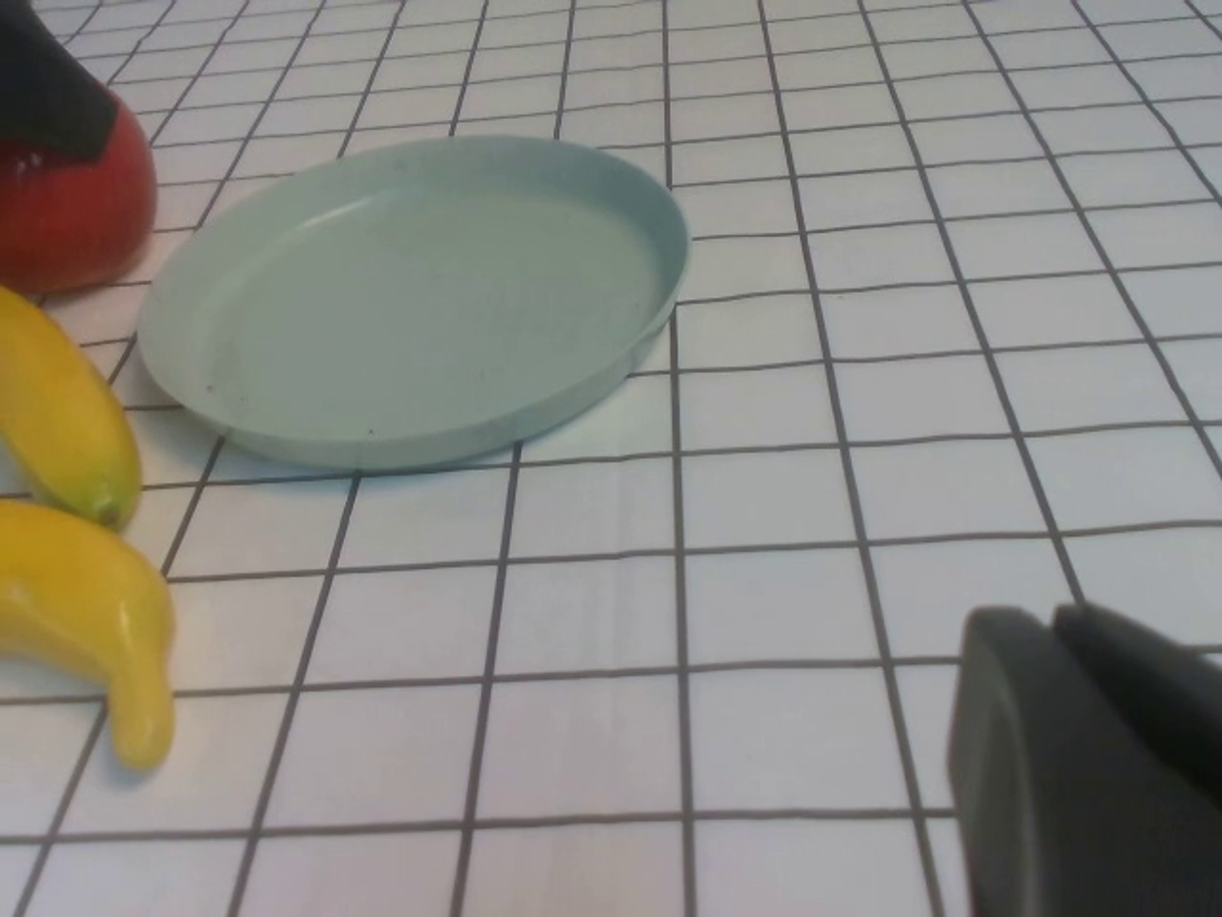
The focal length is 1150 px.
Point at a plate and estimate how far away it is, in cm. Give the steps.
Position in the image: (413, 304)
Endpoints: (149, 372), (688, 237)
Apparent span = sqrt((688 - 149)^2 + (372 - 237)^2) = 556 px
Physical span ≈ 17.7 cm
Distance = focal length * physical span / apparent span = 1150 * 17.7 / 556 = 36.6 cm
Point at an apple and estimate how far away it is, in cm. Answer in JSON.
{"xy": [73, 218], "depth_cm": 39.7}
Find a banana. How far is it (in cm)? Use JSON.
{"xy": [83, 600], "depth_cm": 27.7}
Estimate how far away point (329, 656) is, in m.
0.29
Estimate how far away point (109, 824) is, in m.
0.26
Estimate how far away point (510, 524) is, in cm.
31.5
